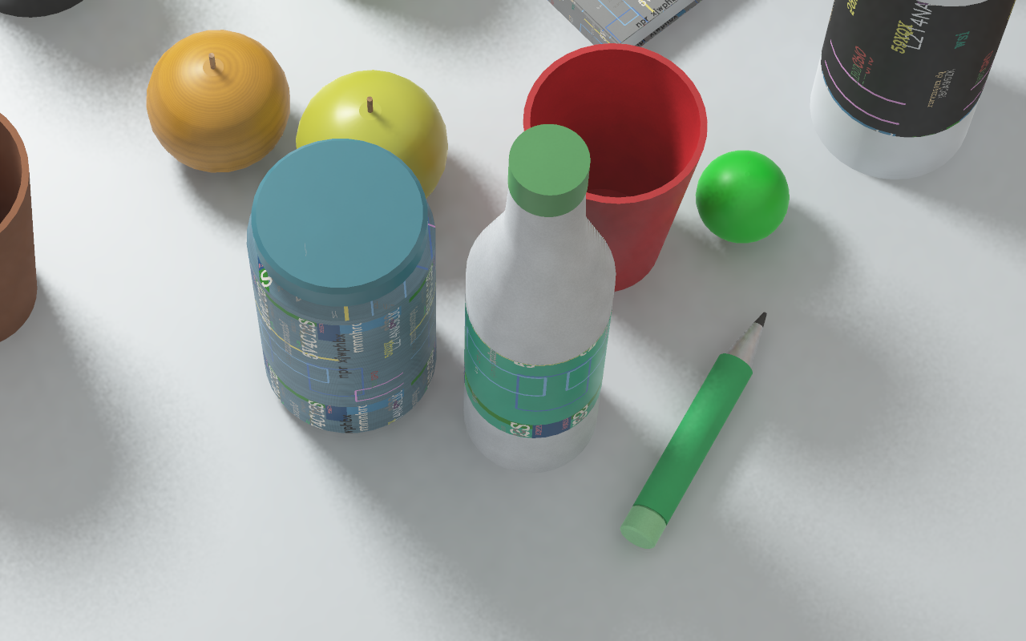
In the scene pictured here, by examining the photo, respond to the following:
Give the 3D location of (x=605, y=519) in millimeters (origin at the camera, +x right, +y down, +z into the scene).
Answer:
(41, 88, 1134)

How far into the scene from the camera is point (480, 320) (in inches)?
40.52

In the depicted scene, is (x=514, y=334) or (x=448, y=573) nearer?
(x=514, y=334)

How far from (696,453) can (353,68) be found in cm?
25.7

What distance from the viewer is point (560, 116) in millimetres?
1139

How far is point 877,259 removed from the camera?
1.193 meters

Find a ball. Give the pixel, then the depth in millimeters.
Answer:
[742,196], 1160 millimeters

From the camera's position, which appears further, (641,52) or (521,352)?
(641,52)

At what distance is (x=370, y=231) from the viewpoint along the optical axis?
1034mm

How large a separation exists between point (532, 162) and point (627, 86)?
0.196m

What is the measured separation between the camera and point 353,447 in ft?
3.760

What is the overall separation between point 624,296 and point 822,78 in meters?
0.136

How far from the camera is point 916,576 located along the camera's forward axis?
1.126 meters

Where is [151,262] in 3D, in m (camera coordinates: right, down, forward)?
(-0.166, -0.027, 1.183)

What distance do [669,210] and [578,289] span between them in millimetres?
121

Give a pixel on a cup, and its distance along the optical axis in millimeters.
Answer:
(626, 142), 1167 millimeters

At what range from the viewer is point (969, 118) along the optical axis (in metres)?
1.193

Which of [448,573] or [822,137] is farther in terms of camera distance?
[822,137]

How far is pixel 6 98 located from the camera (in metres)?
1.219
